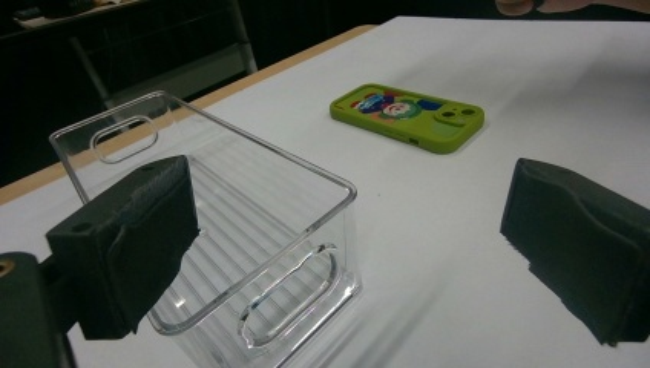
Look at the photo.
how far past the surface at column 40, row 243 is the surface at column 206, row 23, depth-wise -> ~151.5 cm
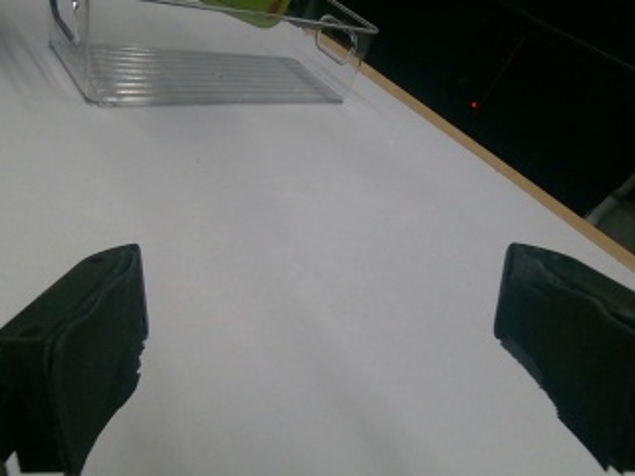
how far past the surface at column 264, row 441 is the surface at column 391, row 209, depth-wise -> ~16.0 cm
